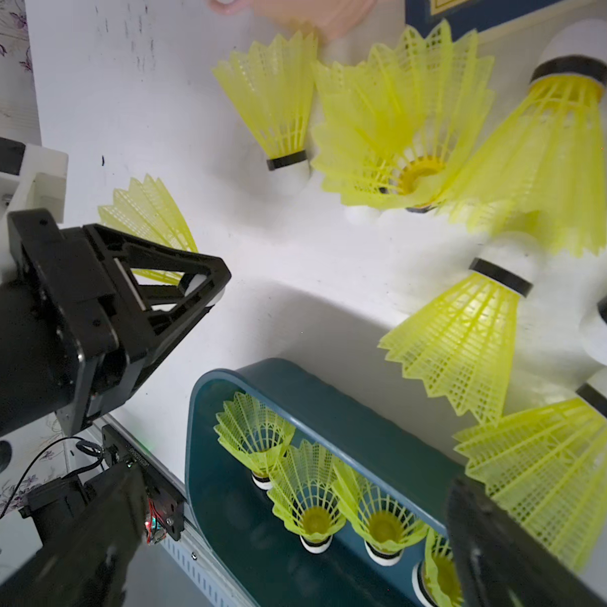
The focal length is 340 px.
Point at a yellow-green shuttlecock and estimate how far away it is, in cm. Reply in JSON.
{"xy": [253, 433], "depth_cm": 28.2}
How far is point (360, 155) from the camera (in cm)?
14.3
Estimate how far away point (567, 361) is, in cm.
16.2
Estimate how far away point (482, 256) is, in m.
0.16
